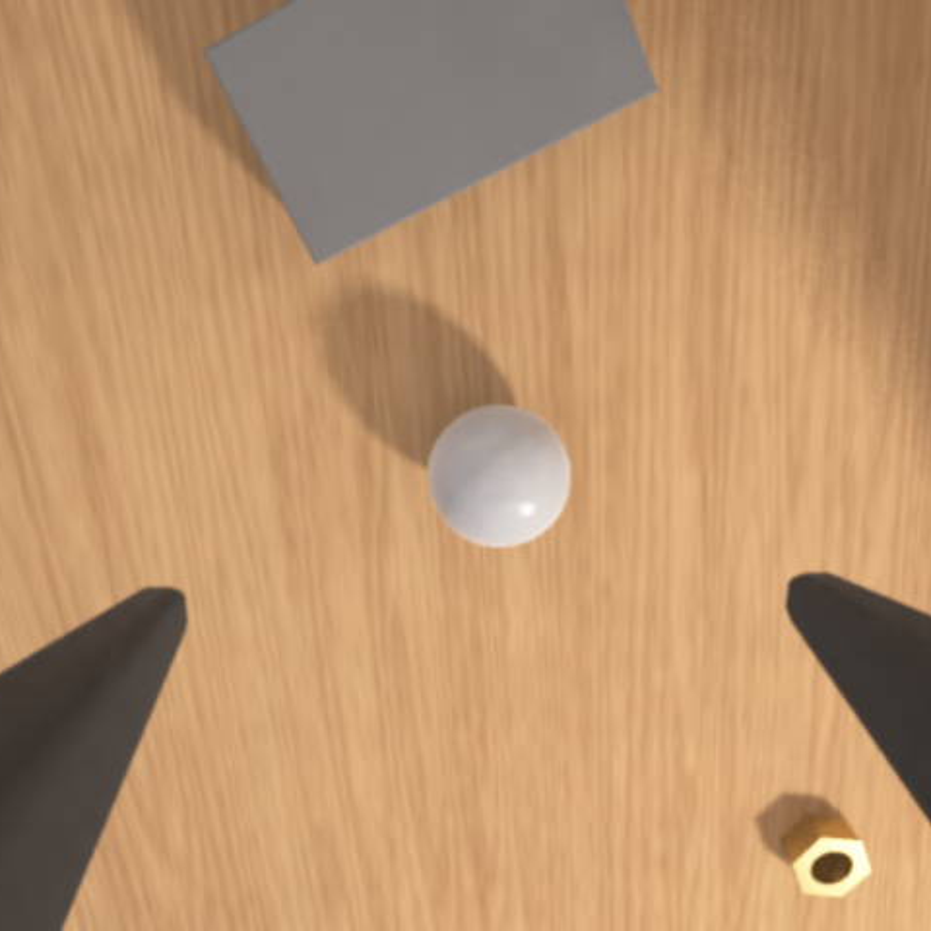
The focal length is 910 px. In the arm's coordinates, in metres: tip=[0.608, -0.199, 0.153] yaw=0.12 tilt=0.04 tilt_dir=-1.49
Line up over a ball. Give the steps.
Ball: pixel (499, 476)
Where the gripper would land: (451, 367)
Gap right in the image ≈ 0.012 m
Gap up in the image ≈ -0.022 m
Image right, in the arm's axes = (cos(yaw), sin(yaw)) = (cos(0.12), sin(0.12)) = (0.993, 0.120)
Image up, in the arm's axes = (-sin(yaw), cos(yaw)) = (-0.120, 0.993)
Move = gap right * image right + gap up * image up = 0.012 * (0.993, 0.120) + (-0.022) * (-0.120, 0.993) = (0.015, -0.020) m
New position = tip + move = (0.608, -0.199) + (0.015, -0.020) = (0.623, -0.219) m
Distance to move = sqrt(0.015^2 + (-0.020)^2) = 0.025 m
Lined up before the move (within 0.02 m)? 0.025 >= 0.02, so no
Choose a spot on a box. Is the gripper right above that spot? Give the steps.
Box: pixel (417, 99)
Where the gripper would land: (451, 367)
Gap right in the image ≈ -0.009 m
Gap up in the image ≈ 0.076 m
Image right, in the arm's axes = (cos(yaw), sin(yaw)) = (cos(0.12), sin(0.12)) = (0.993, 0.120)
Image up, in the arm's axes = (-sin(yaw), cos(yaw)) = (-0.120, 0.993)
Move = gap right * image right + gap up * image up = -0.009 * (0.993, 0.120) + 0.076 * (-0.120, 0.993) = (-0.018, 0.074) m
New position = tip + move = (0.608, -0.199) + (-0.018, 0.074) = (0.590, -0.125) m
Distance to move = sqrt((-0.018)^2 + 0.074^2) = 0.076 m
Lined up (within 0.02 m)? 0.076 >= 0.02, so no
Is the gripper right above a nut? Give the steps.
Nut: pixel (831, 866)
Where the gripper would land: (451, 367)
Gap right in the image ≈ 0.143 m
Gap up in the image ≈ -0.197 m
Image right, in the arm's axes = (cos(yaw), sin(yaw)) = (cos(0.12), sin(0.12)) = (0.993, 0.120)
Image up, in the arm's axes = (-sin(yaw), cos(yaw)) = (-0.120, 0.993)
Move = gap right * image right + gap up * image up = 0.143 * (0.993, 0.120) + (-0.197) * (-0.120, 0.993) = (0.166, -0.178) m
New position = tip + move = (0.608, -0.199) + (0.166, -0.178) = (0.774, -0.377) m
Distance to move = sqrt(0.166^2 + (-0.178)^2) = 0.243 m
Lined up (within 0.02 m)? 0.243 >= 0.02, so no
